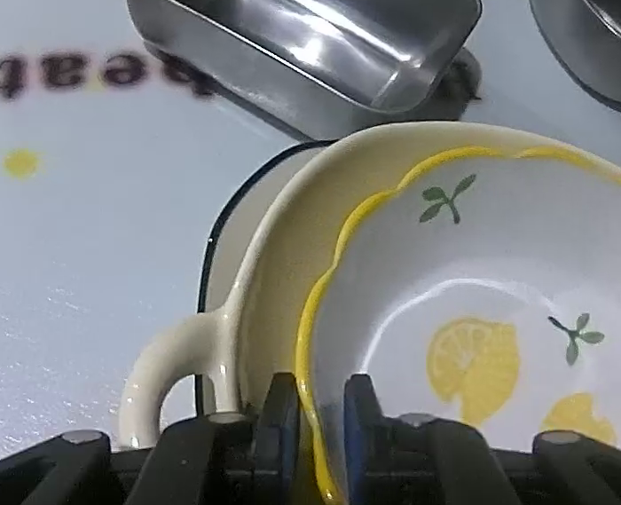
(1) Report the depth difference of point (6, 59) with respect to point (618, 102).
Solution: -81 millimetres
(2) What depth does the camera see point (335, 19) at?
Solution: 309 millimetres
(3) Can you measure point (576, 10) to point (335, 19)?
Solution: 126 millimetres
